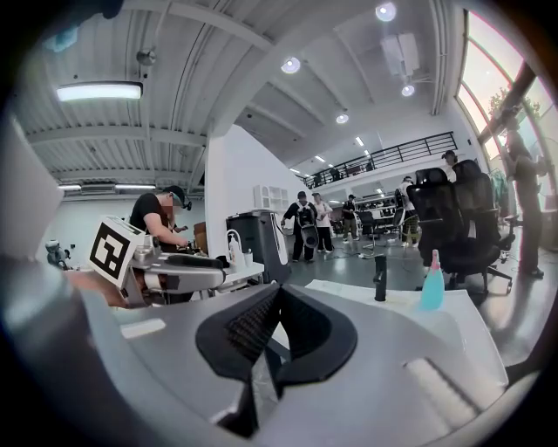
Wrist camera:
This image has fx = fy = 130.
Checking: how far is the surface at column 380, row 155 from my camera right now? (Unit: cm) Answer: Approx. 462.5 cm
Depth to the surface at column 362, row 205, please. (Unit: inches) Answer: Approx. 216.2 in
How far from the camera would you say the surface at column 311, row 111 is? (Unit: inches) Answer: Approx. 192.5 in
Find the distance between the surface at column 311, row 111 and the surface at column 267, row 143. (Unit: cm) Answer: Approx. 291.1 cm
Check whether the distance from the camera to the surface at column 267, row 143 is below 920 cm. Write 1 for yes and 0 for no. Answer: 1
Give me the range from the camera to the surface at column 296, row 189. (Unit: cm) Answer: Approx. 442.1 cm
